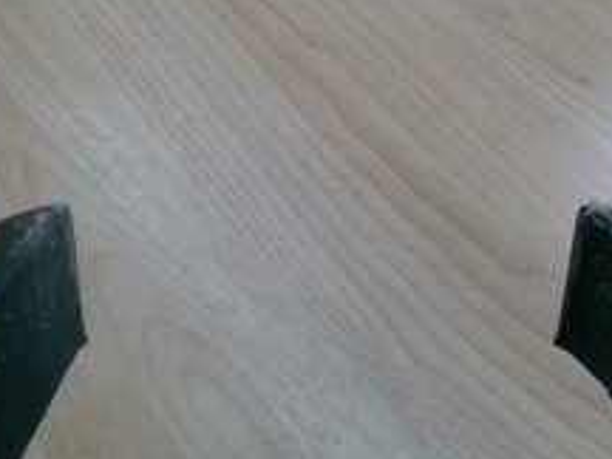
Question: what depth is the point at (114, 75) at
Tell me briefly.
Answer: That's 9.8 inches.

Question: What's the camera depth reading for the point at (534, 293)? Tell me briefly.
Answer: Close to 9.3 inches.

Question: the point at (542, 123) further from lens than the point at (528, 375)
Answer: Yes

